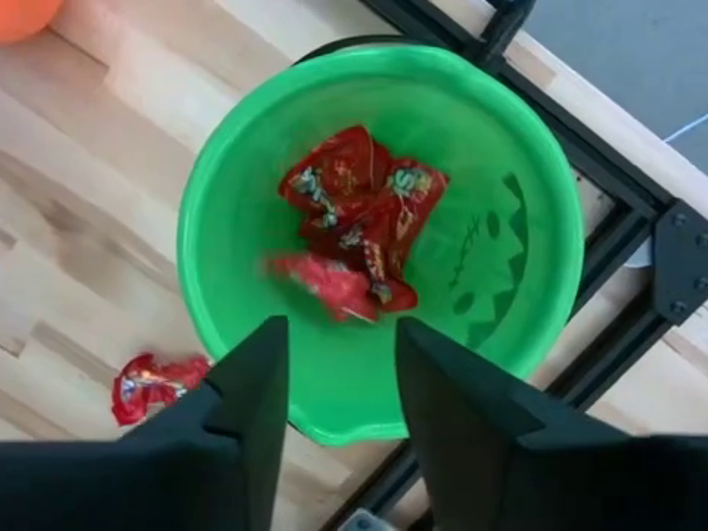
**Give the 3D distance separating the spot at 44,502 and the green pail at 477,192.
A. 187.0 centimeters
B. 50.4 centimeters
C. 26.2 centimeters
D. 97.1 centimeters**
C

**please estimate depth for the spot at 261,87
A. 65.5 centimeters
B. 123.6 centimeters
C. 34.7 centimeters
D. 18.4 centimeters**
D

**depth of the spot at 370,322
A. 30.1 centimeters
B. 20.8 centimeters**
A

